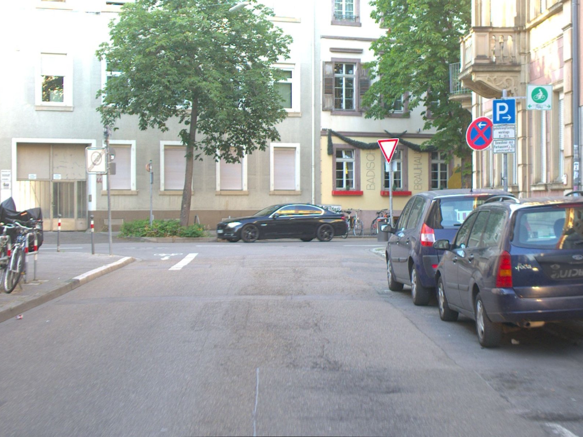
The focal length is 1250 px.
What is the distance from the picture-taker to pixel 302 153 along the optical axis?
55618mm

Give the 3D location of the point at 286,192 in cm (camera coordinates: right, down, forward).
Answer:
(-19, -113, 5519)

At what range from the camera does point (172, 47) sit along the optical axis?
45.6 meters

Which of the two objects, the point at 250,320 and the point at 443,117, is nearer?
the point at 250,320

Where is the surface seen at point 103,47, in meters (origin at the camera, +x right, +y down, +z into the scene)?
(-7.84, -7.10, 51.96)

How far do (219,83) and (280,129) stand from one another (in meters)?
5.10

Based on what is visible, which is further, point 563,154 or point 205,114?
point 205,114

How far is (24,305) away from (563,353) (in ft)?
25.6

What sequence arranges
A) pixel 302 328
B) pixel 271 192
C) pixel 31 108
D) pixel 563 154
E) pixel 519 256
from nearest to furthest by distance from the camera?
pixel 519 256 → pixel 302 328 → pixel 563 154 → pixel 31 108 → pixel 271 192

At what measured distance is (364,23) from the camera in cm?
5657

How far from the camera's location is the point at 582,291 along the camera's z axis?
12.0m

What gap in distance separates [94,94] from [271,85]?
357 inches

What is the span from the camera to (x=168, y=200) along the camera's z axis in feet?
174

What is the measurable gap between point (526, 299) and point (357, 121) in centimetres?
4481

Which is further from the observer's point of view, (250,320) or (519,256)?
(250,320)

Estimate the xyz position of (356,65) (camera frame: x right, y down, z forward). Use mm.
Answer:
(2983, -6940, 57138)

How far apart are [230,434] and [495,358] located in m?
4.64

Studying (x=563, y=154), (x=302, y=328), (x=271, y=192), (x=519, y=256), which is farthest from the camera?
(x=271, y=192)

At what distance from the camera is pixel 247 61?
47319 mm

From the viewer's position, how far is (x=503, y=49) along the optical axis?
28.1 metres

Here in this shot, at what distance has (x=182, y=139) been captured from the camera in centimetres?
5328

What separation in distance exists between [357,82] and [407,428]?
49.2 m

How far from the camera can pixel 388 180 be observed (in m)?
57.1
